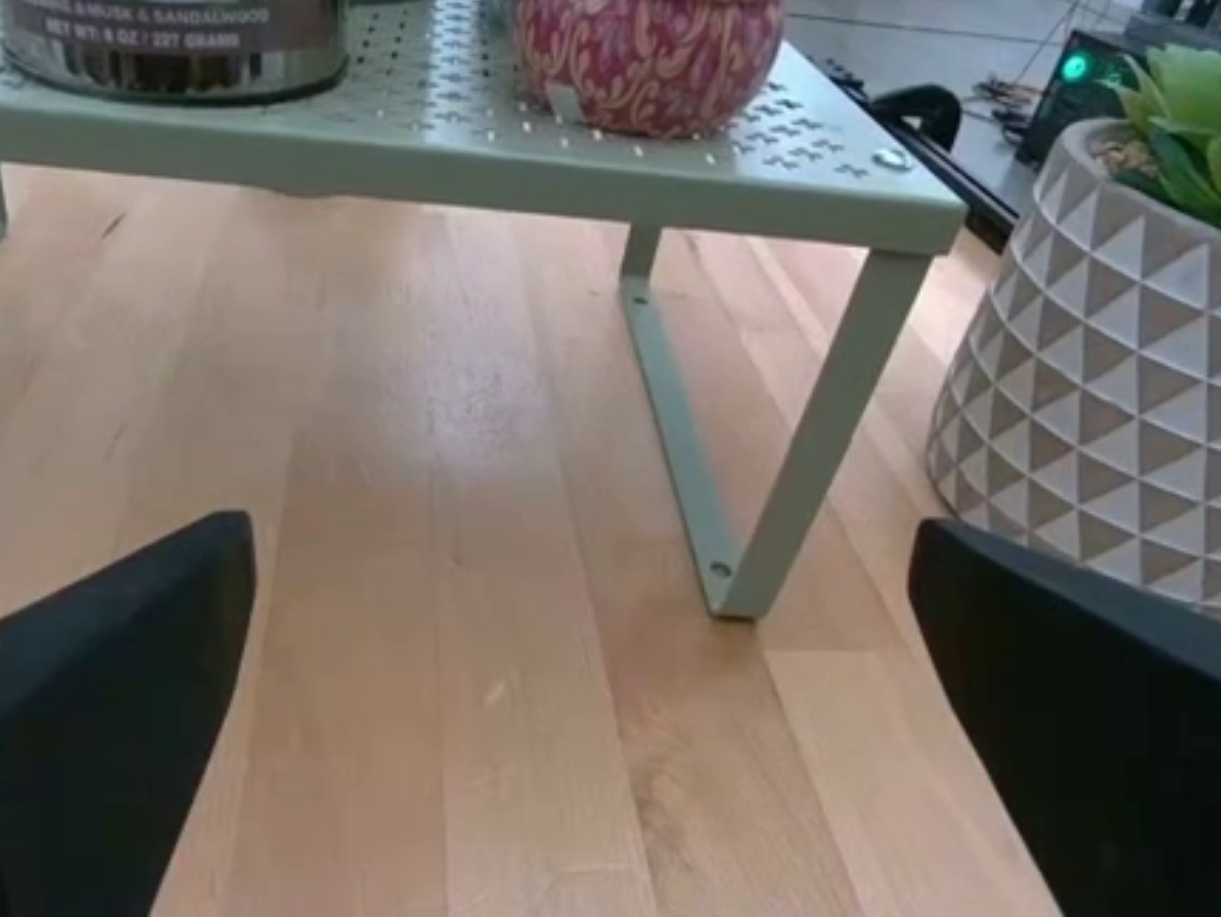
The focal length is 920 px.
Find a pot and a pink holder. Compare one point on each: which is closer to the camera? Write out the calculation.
Pot: at (1176, 435), depth ≈ 25.6 cm
Pink holder: at (645, 26), depth ≈ 18.7 cm
Depths: 18.7 < 25.6
Answer: pink holder
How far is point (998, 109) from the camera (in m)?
3.320
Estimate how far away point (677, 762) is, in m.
0.231
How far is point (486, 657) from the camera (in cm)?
25.0
